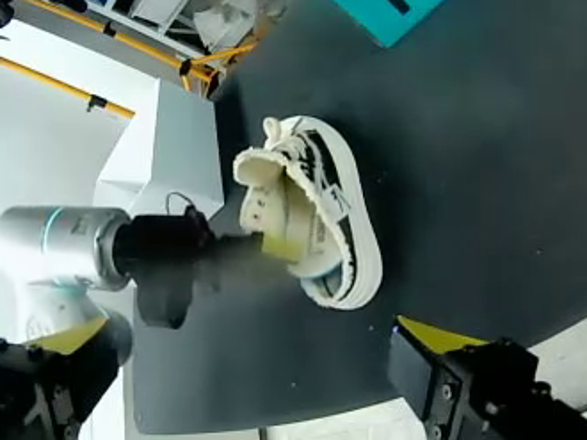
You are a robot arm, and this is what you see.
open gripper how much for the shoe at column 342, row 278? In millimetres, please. 117
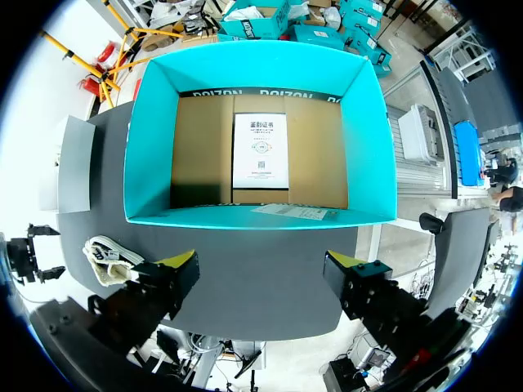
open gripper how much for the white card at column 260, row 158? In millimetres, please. 110
